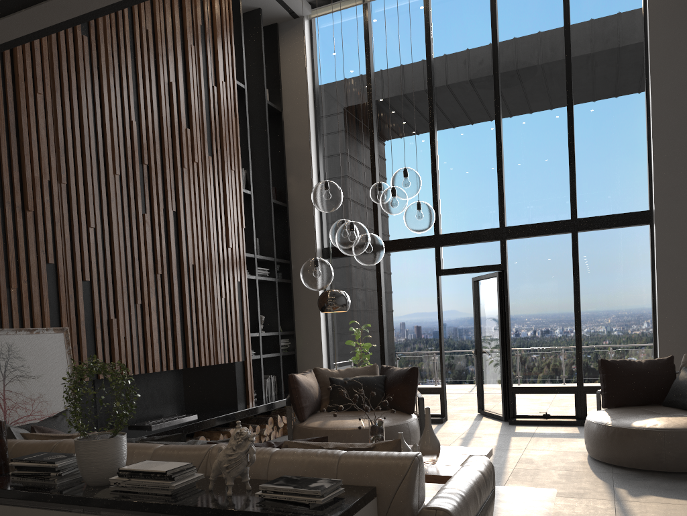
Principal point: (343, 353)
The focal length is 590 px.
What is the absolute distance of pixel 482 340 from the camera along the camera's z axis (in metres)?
8.35

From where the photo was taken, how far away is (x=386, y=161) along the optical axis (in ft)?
26.9

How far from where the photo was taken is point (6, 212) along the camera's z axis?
14.0ft

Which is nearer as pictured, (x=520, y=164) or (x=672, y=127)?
(x=672, y=127)

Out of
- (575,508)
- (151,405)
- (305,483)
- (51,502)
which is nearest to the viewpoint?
(305,483)

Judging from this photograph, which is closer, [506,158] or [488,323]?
[506,158]

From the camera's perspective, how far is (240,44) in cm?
757

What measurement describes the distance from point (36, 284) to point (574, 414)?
6.13 meters

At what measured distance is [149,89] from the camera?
5.74 metres

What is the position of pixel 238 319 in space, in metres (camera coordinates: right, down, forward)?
(-1.25, -0.41, 6.96)

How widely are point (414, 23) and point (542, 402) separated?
17.5ft

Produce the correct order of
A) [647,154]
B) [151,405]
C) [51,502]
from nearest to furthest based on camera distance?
[51,502] < [151,405] < [647,154]

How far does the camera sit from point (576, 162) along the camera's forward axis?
7.22 meters

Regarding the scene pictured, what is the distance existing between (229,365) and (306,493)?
16.4 feet

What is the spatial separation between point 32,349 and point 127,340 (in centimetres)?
101

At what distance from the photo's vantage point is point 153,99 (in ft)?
18.9

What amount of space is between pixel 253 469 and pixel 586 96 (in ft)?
22.1

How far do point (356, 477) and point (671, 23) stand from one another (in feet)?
22.6

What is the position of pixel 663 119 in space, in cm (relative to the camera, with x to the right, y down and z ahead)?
(359, -262, 659)

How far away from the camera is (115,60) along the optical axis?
5313mm

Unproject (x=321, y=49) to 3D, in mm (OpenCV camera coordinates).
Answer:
(-325, -4393, 8487)

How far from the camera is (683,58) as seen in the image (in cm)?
648

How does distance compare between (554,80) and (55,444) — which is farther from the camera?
(554,80)
